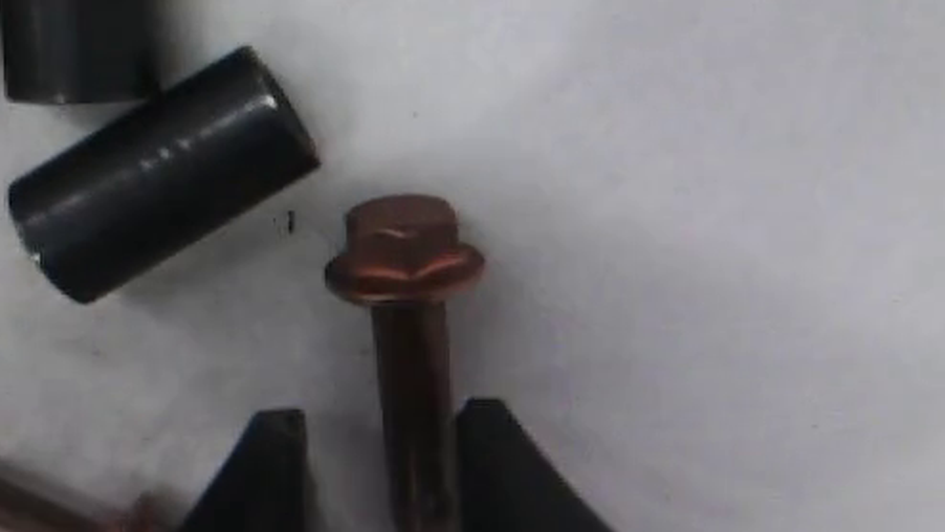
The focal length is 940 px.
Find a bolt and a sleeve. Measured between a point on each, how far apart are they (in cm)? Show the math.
Bolt: pixel (408, 268), depth ≈ 11.0 cm
Sleeve: pixel (155, 198), depth ≈ 10.5 cm
Gap across the image ≈ 3.0 cm
Depth gap = 11.0 − 10.5 = 0.5 cm
Total distance = √(gap across the image² + depth gap²) = √(3.0² + 0.5²) = 3.0 cm
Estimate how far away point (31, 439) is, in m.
0.127
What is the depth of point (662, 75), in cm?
13.0
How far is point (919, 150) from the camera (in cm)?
13.8
